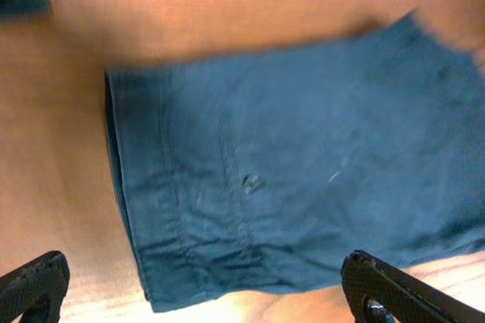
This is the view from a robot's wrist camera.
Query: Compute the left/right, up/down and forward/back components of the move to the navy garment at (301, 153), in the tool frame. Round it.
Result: Right: 4in; down: 2in; forward: 8in
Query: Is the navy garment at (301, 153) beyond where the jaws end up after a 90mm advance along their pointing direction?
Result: Yes
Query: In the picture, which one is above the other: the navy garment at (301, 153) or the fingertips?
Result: The navy garment at (301, 153)
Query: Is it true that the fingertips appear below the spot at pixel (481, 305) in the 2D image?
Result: No
